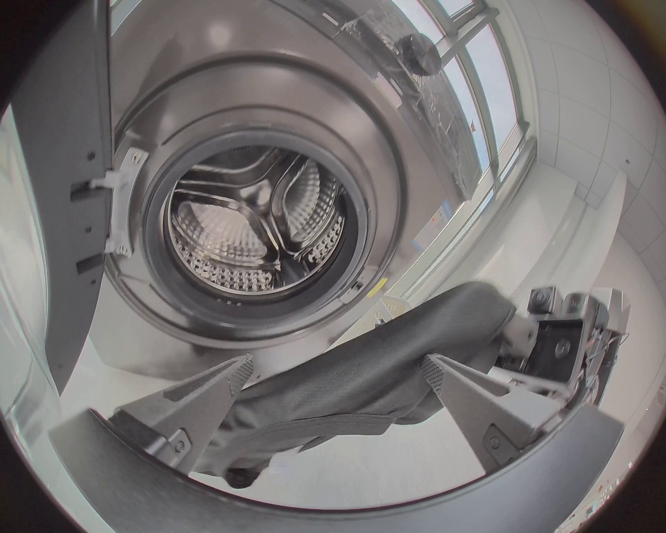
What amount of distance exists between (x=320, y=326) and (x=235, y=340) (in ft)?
0.62

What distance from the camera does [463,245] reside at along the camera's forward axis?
1.79 metres

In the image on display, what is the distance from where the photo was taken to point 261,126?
5.54 inches

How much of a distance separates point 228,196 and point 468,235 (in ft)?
7.55

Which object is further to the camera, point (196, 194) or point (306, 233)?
point (306, 233)

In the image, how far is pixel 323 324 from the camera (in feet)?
1.32

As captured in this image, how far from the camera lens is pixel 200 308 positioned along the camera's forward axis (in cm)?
25.0

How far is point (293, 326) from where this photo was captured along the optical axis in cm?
37.0

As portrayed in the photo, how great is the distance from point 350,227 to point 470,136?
0.28m

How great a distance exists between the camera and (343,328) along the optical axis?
17.87 inches

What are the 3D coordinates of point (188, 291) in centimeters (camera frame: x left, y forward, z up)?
(23.4, 24.3, -4.2)

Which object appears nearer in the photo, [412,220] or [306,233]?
[412,220]

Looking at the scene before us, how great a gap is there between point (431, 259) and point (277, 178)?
1.95m

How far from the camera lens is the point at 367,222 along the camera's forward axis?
0.894ft

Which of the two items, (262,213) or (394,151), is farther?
(262,213)

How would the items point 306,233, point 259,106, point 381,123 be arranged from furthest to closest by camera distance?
point 306,233, point 381,123, point 259,106

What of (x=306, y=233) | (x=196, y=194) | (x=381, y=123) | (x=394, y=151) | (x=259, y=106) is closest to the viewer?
(x=259, y=106)

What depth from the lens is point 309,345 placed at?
0.44 meters

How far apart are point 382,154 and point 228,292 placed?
36.4 centimetres

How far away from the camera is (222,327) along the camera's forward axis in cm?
28.7

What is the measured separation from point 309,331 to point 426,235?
335 mm

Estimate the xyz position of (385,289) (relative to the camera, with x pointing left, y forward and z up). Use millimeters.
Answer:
(-124, 411, -55)

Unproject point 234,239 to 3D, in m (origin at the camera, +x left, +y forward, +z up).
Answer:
(0.289, 0.488, 0.079)
